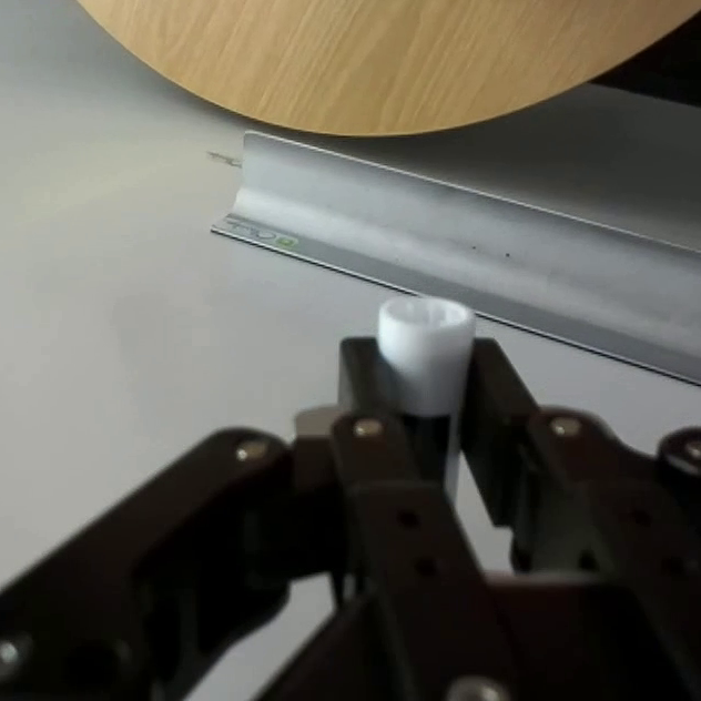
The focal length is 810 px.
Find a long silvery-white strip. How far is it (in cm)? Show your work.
Pixel: (664, 305)
Edges: (494, 319), (528, 205)
Size in pixels = √((528 - 494)² + (319 - 205)²) = 119 px
Physical size ≈ 6.3 cm
Distance from the camera = focal length × physical size / size in pixels = 810 × 6.3 / 119 = 42.9 cm
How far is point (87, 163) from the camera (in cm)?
62.0
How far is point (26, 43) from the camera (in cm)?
93.8
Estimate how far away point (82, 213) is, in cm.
48.7
